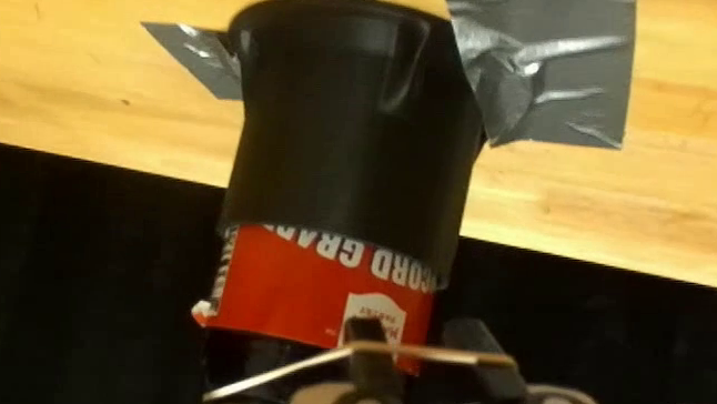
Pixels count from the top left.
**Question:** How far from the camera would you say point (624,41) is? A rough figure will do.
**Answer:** about 0.24 m

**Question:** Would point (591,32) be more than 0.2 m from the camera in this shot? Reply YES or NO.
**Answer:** YES

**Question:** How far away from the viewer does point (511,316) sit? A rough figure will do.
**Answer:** about 0.75 m

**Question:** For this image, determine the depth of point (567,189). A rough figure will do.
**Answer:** about 0.39 m

